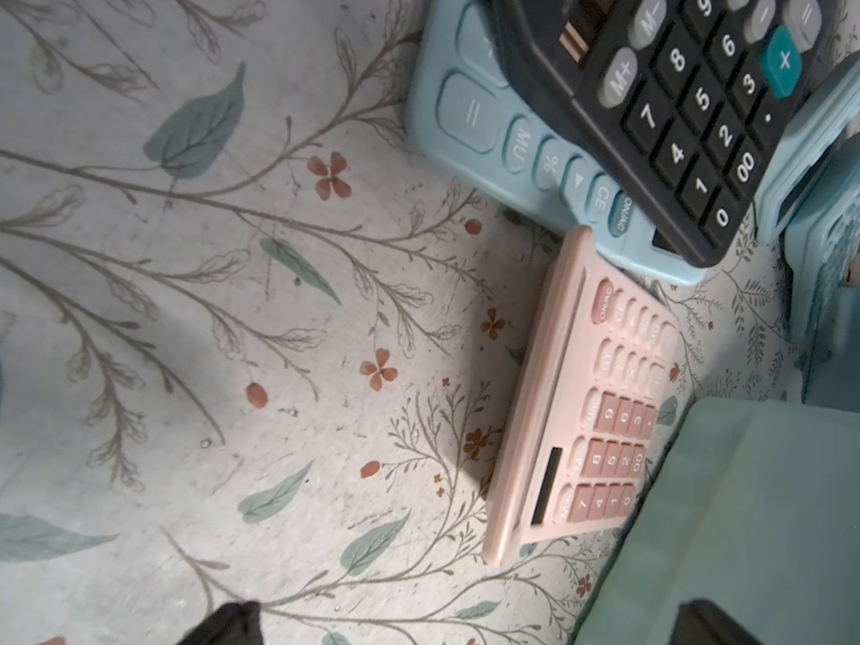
Question: I want to add a text label beside the black calculator at column 664, row 70 on its side away from the gripper. Should it go to the left or right of the black calculator at column 664, row 70?
Answer: right

Question: If this photo were turned upside down, which would then appear lower in it: the pink calculator at column 594, row 384 or the black calculator at column 664, row 70?
Answer: the black calculator

Question: Which direction, left or right as seen by the camera, moves the blue calculator at column 471, row 124 horizontally farther from the black calculator at column 664, row 70?
Answer: left

Question: If I slice the image with a vertical cut through the gripper, which piece, left or right, would contain the pink calculator at column 594, row 384?
Answer: right

Question: Is the pink calculator at column 594, row 384 neither left of the centre nor in the exact middle of the photo?
Answer: yes

